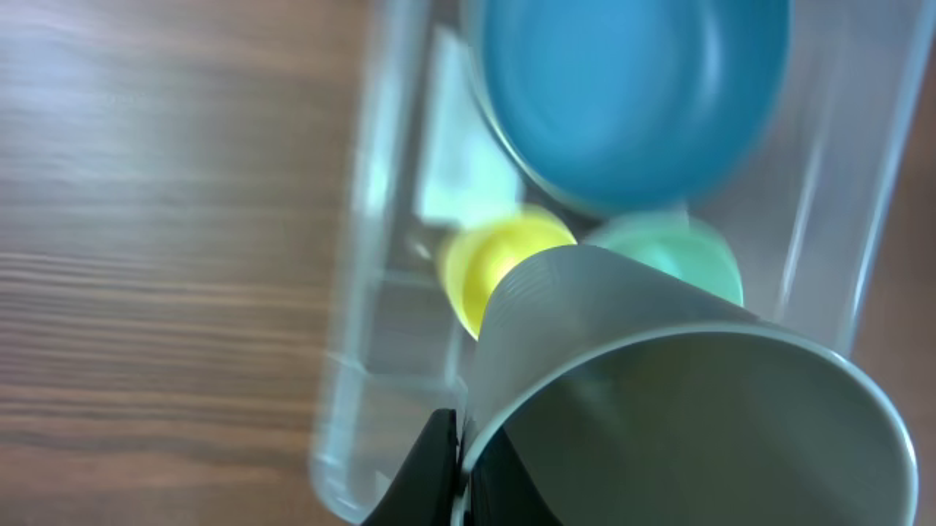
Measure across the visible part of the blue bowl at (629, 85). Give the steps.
True size ≈ 18.6 cm
Edge pixels: (484, 108), (771, 108)
Apparent size = 771 - 484 = 287 px
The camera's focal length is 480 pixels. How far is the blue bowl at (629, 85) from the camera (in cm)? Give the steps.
Depth = focal length × true size / apparent size = 480 × 18.6 / 287 = 31.1 cm
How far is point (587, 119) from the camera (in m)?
0.328
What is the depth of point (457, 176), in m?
0.324
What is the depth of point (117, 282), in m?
0.284
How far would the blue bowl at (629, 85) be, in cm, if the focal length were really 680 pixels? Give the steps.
Depth = focal length × true size / apparent size = 680 × 18.6 / 287 = 44.1 cm
